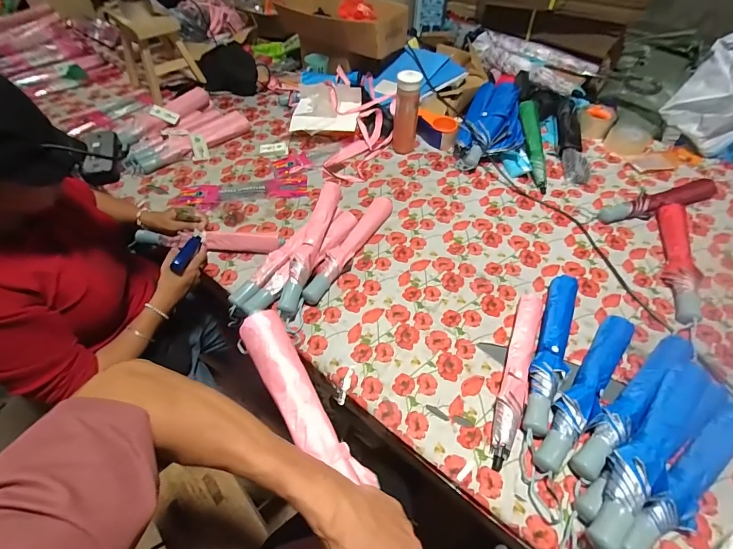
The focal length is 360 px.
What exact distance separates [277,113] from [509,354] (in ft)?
3.802

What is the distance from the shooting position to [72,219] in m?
0.700

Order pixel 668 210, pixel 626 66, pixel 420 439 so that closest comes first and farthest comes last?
1. pixel 420 439
2. pixel 668 210
3. pixel 626 66

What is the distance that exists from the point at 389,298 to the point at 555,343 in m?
0.326

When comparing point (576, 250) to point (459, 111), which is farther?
point (459, 111)

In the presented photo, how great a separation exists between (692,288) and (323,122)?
107.3 cm

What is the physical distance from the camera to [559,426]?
577 millimetres

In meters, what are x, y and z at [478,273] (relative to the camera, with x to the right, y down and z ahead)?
(0.255, -0.002, 0.819)

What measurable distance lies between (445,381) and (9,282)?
75.8 cm

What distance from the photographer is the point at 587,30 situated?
146.4 centimetres

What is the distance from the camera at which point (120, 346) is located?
0.700 meters

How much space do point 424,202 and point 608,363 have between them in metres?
0.560

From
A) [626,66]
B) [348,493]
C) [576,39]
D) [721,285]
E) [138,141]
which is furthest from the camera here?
[626,66]

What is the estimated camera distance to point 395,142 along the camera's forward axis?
113.4 centimetres

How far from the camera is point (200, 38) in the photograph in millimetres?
1832

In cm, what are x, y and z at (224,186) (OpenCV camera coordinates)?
(-42.0, -26.0, 105.9)

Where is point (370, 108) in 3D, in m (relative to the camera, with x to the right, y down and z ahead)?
(0.014, -0.557, 1.204)

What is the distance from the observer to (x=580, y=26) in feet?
4.788

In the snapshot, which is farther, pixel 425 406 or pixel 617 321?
pixel 617 321

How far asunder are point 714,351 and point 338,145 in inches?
41.48

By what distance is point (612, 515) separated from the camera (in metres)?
0.473

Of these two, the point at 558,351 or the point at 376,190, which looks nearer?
the point at 558,351

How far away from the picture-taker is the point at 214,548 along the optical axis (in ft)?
1.918
